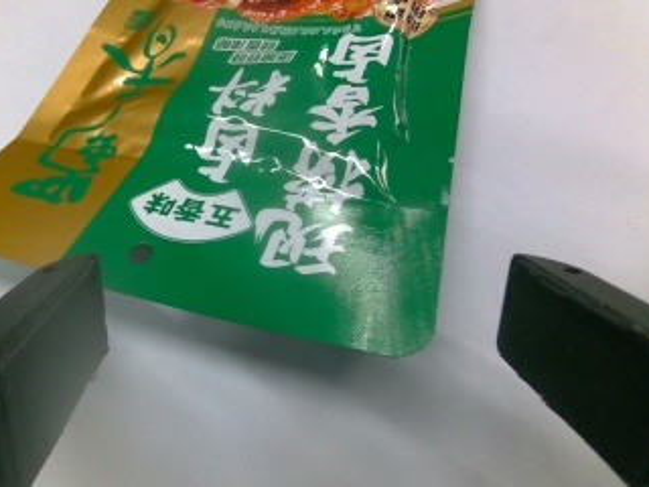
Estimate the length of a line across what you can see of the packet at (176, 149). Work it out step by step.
Actual size ~ 16.1 cm
Edges: (22, 132), (449, 181)
Size in pixels = sqrt((449 - 22)**2 + (181 - 132)**2) = 430 px
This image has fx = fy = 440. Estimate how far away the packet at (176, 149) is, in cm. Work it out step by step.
Distance from the camera = focal length * actual size / size in pixels = 440 * 16.1 / 430 = 16.5 cm
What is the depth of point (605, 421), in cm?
6.9
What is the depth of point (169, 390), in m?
0.130
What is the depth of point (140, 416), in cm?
12.8
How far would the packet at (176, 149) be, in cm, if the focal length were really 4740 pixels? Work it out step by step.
Distance from the camera = focal length * actual size / size in pixels = 4740 * 16.1 / 430 = 177.5 cm
